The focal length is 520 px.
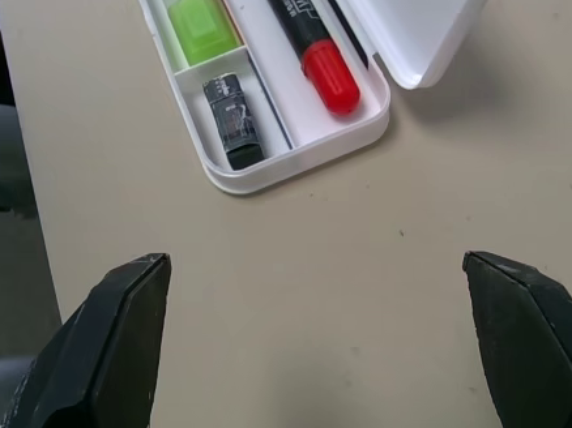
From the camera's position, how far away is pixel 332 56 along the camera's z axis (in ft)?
0.76

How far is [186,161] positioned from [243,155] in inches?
1.12

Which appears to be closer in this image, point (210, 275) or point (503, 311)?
point (503, 311)

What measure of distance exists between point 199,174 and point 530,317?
0.16m

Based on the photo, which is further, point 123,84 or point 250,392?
point 123,84

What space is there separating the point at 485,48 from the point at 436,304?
0.407 ft

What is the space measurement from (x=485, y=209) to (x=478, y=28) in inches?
3.68

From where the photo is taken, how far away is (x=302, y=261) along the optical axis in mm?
207

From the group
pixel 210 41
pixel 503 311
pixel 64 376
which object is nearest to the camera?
pixel 64 376

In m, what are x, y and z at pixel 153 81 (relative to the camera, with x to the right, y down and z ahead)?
(-0.065, -0.065, 0.253)

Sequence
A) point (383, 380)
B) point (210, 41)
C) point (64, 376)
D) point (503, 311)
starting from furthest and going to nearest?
1. point (210, 41)
2. point (383, 380)
3. point (503, 311)
4. point (64, 376)

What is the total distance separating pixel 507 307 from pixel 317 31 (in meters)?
0.17

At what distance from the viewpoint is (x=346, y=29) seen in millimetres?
240

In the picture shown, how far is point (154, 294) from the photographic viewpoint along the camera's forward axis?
0.11 m

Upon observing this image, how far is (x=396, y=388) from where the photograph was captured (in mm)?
184

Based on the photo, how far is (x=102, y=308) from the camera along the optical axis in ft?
0.30

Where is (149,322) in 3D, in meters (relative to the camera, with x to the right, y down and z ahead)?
(-0.028, 0.022, 0.103)

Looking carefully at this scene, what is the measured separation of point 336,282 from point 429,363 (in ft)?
0.15

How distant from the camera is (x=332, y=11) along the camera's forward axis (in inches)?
9.75

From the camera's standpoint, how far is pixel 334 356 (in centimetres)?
19.0

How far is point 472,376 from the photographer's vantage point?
7.19 inches

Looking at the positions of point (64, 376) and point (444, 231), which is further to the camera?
point (444, 231)

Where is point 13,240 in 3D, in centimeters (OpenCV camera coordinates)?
(-59.8, 5.9, 111.0)
